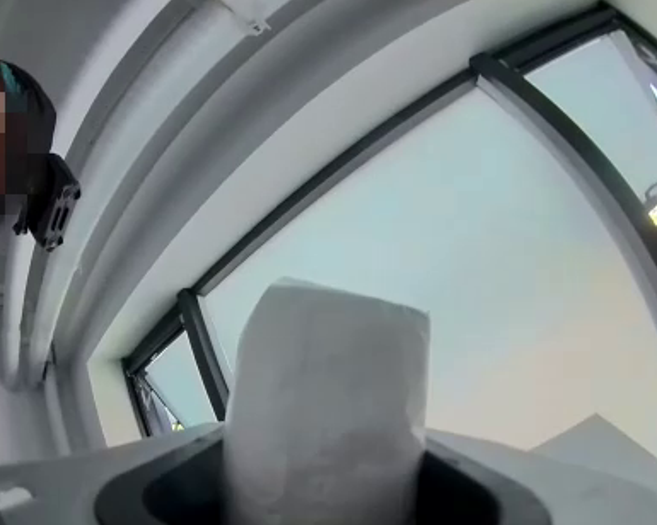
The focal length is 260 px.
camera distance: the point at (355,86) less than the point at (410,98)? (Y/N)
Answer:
Y
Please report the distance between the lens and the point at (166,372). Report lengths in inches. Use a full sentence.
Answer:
The range from the camera to the point at (166,372) is 55.9 in.
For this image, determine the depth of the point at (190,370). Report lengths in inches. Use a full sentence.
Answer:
Along the camera's viewing axis, the point at (190,370) is 52.5 in out.
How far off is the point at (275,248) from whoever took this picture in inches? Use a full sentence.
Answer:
The point at (275,248) appears at a camera distance of 44.4 in.
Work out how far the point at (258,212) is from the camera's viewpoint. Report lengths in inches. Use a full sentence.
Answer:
Seen from the camera, the point at (258,212) lies at a depth of 40.6 in.
